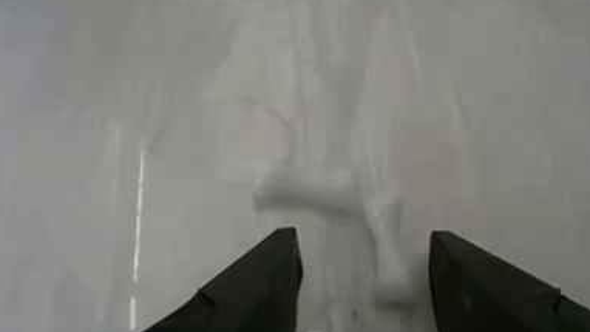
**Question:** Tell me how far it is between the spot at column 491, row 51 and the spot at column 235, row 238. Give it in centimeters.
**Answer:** roughly 9.2cm

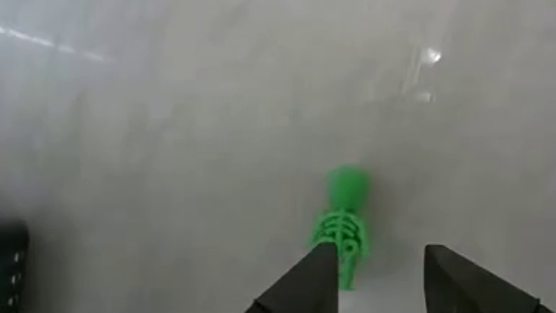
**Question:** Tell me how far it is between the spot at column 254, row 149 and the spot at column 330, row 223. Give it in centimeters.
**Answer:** roughly 3.3cm

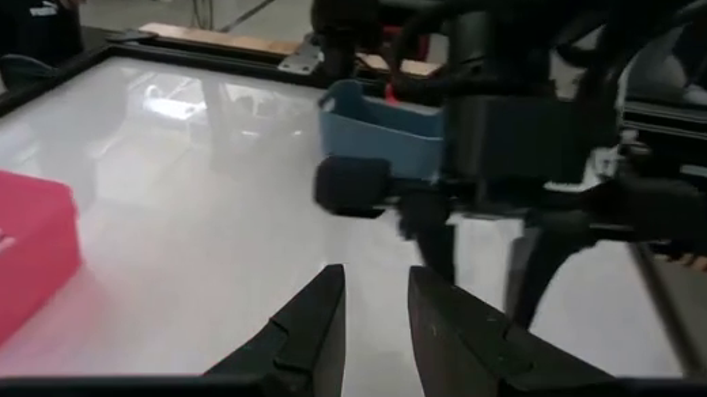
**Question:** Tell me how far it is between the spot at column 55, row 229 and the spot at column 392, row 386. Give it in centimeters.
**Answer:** roughly 26.4cm

